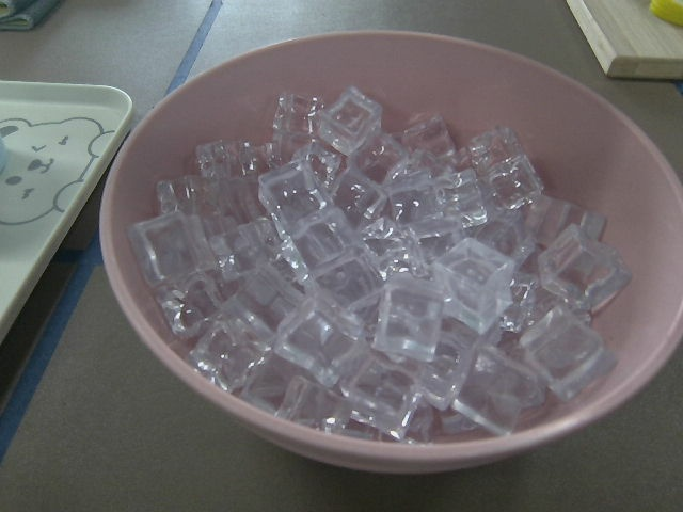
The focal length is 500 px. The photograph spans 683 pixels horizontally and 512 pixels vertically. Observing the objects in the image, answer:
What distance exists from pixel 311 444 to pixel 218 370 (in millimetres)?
56

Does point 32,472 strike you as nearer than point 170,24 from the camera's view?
Yes

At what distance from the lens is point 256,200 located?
0.212 metres

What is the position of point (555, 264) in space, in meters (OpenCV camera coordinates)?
(0.083, 0.002, 0.194)

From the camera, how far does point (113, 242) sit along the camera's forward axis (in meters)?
0.155

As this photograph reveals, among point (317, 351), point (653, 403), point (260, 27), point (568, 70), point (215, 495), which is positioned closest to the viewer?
point (317, 351)

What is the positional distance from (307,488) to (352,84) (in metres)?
0.186

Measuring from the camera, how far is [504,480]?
0.652 feet

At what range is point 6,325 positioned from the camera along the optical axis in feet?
0.764

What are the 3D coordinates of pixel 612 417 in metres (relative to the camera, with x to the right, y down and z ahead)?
(0.118, 0.069, 0.216)

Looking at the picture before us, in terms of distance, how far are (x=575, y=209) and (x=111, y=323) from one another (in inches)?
8.75

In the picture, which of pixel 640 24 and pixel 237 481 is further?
pixel 640 24

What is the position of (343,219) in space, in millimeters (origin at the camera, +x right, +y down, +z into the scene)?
(0, -16, 200)

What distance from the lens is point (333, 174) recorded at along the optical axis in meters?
0.229

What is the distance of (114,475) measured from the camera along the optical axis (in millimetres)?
198

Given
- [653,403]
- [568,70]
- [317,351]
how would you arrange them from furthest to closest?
[568,70]
[653,403]
[317,351]

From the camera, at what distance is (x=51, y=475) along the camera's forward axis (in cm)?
19.8

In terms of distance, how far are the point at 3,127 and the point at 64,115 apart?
40 mm

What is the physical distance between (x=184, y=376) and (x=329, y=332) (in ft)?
0.187

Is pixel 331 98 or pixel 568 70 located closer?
pixel 331 98

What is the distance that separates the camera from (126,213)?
0.567 feet

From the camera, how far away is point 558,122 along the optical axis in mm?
218

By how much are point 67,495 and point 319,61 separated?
0.217 m
